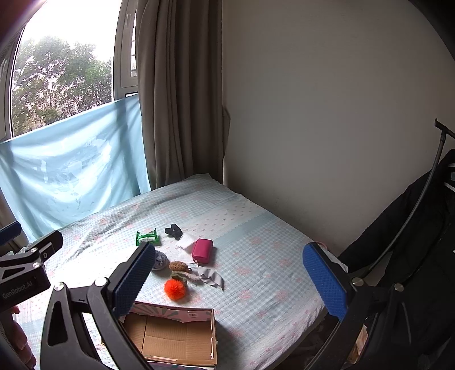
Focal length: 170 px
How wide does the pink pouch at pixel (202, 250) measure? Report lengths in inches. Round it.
That'd be about 3 in.
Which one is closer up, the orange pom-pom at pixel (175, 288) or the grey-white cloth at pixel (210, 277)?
The nearer one is the orange pom-pom.
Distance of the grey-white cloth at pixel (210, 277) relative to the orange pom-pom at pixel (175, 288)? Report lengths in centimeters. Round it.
I get 14 cm.
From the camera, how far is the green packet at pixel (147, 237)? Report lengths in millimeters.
Looks like 674 mm.
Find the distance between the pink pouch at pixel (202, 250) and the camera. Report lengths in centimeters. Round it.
Estimated at 63 cm.
